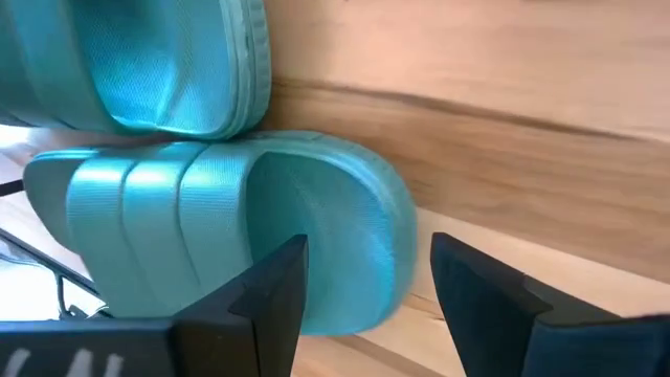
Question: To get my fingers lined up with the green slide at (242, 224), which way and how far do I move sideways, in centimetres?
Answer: left by 4.5 centimetres

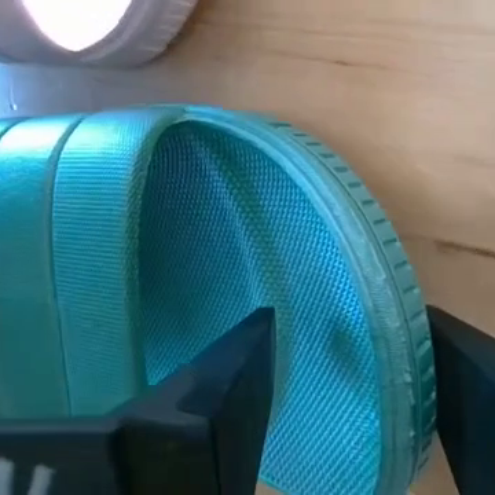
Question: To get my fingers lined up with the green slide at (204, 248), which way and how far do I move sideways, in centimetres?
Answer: left by 3.9 centimetres

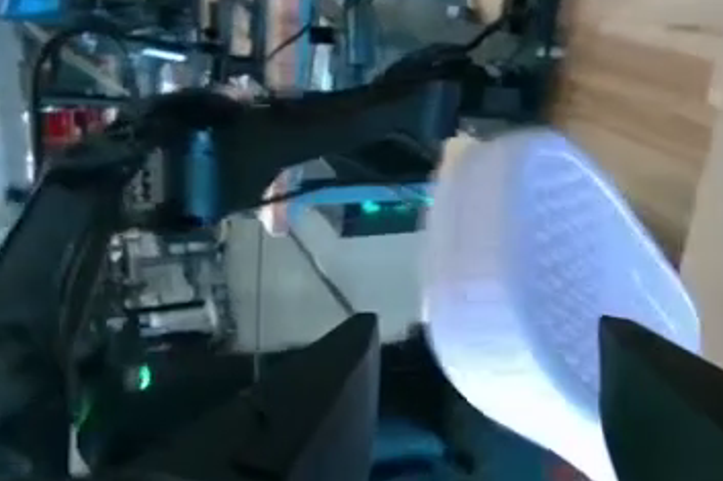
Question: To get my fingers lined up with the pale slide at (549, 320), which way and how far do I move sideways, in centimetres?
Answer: right by 1.7 centimetres

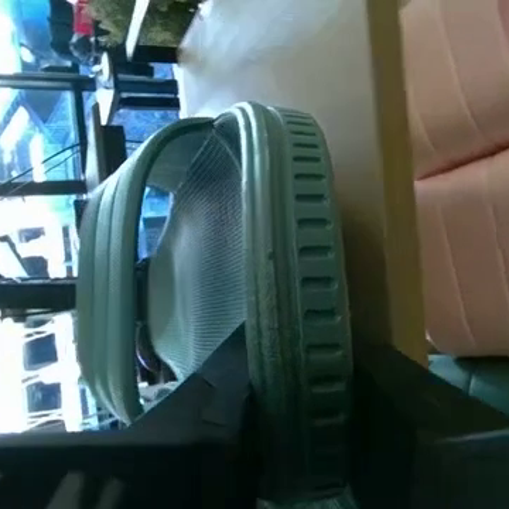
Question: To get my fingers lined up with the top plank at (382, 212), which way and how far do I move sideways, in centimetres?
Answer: right by 2.5 centimetres

